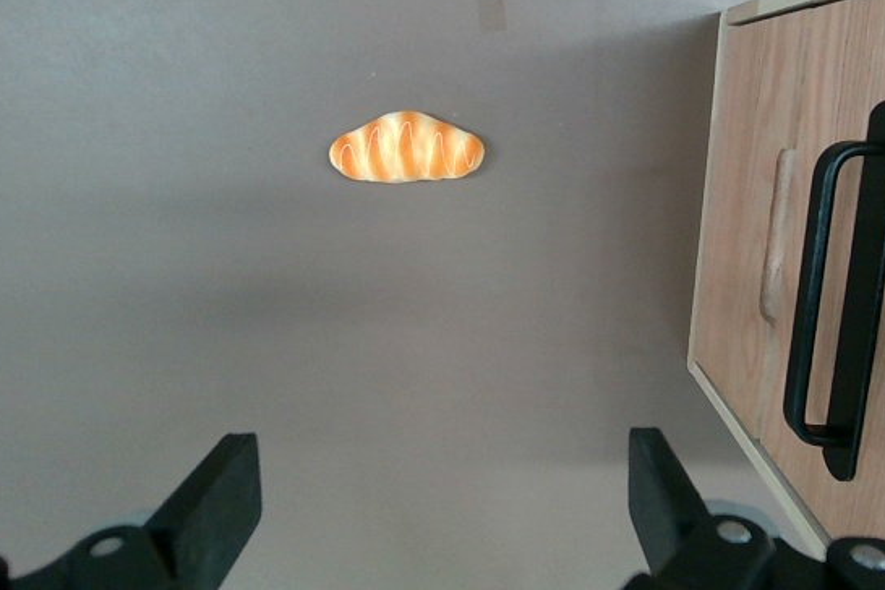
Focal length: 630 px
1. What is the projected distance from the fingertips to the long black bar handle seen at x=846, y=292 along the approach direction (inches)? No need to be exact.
7 in
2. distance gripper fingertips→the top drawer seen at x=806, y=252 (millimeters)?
254 mm
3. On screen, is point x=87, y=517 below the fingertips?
yes
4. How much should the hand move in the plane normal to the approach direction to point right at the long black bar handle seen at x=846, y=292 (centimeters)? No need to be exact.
right 21 cm, then down 2 cm
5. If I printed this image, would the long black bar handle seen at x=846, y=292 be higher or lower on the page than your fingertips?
higher
